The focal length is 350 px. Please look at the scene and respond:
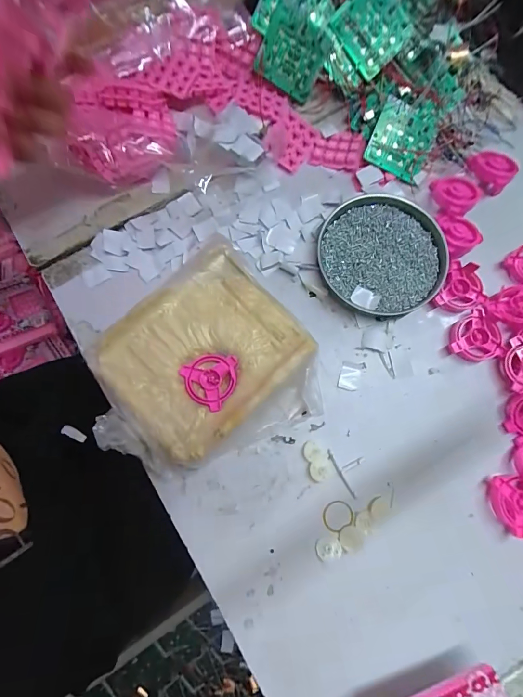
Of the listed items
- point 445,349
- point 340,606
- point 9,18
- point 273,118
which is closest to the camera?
point 9,18

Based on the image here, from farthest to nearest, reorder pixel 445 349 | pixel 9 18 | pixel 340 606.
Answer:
pixel 445 349, pixel 340 606, pixel 9 18

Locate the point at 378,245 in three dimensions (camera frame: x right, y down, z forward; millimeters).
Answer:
(131, -115, 396)

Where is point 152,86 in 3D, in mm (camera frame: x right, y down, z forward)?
(-124, -298, 404)

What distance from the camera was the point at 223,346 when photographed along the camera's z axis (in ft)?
1.183

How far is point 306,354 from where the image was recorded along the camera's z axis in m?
0.347

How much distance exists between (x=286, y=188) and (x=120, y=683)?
85.3cm

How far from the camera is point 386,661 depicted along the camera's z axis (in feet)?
1.068

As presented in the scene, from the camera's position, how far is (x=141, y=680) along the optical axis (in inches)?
24.49

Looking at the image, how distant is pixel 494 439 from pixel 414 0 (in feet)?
1.610

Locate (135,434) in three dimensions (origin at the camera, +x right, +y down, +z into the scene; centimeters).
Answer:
(-11.8, 8.1, 33.2)

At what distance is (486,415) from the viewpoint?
1.199ft

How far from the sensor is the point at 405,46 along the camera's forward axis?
408mm

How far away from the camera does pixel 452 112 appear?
0.408 meters

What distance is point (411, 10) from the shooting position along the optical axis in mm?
402

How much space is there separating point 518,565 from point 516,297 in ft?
0.870

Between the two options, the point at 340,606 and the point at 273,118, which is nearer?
the point at 340,606

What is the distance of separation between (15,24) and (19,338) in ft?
2.175

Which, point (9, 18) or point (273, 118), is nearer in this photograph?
point (9, 18)

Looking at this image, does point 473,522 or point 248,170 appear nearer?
point 473,522

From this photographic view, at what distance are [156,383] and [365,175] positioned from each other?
0.329 metres

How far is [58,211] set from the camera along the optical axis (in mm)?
406

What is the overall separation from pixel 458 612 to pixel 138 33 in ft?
2.162
